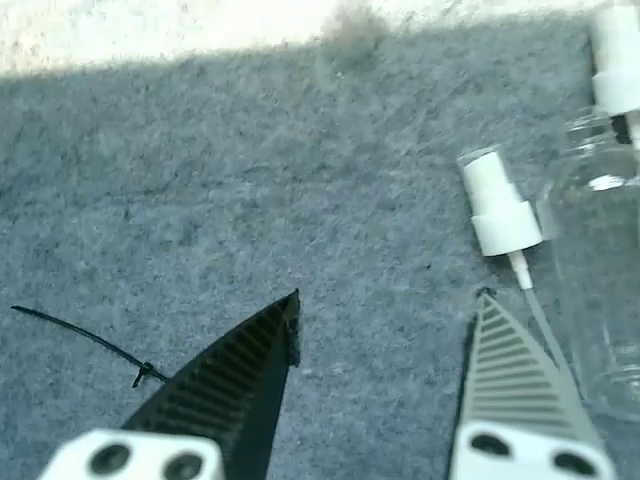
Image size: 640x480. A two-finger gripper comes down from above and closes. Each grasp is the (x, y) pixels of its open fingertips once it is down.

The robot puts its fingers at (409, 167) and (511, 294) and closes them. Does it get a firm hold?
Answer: No

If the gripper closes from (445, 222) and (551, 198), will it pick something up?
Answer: Yes

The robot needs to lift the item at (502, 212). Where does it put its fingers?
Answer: [[438, 218], [548, 183]]

